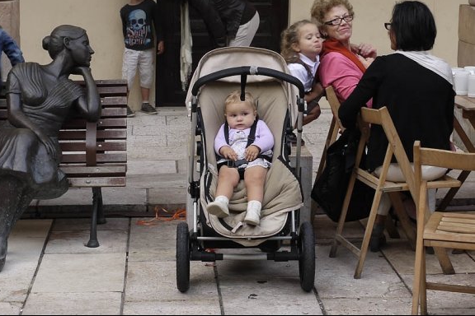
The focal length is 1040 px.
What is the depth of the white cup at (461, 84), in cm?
718.8
